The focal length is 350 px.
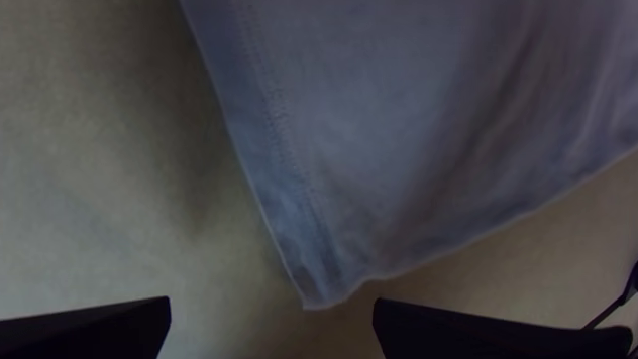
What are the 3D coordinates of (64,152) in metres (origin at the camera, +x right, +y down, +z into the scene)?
(-0.088, -0.012, 0.098)

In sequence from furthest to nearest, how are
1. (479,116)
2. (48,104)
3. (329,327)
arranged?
(329,327) > (479,116) > (48,104)

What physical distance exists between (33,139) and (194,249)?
75mm

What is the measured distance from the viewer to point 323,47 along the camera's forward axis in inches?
4.07

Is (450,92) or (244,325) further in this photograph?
(244,325)

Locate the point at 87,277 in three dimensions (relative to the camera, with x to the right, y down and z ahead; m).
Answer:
(-0.095, 0.039, 0.117)

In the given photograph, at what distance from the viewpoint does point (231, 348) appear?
144mm

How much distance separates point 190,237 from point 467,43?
0.404ft

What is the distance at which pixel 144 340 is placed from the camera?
78 mm

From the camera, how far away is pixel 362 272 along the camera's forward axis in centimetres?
14.0

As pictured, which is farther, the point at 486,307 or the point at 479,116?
the point at 486,307

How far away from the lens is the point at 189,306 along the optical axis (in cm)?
13.1

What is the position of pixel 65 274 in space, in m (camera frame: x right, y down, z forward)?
(-0.106, 0.038, 0.114)

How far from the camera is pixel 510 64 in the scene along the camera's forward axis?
117mm

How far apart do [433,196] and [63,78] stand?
141 millimetres

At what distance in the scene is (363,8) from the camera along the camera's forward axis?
0.100 meters

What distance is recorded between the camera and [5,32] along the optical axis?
0.251ft

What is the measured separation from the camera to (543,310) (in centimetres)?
18.3

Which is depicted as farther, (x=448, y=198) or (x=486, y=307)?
(x=486, y=307)

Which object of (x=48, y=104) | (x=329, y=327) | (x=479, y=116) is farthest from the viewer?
(x=329, y=327)

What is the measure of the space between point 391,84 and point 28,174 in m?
0.135

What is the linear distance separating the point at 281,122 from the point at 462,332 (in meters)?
0.080

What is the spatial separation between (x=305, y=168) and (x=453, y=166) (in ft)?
0.191
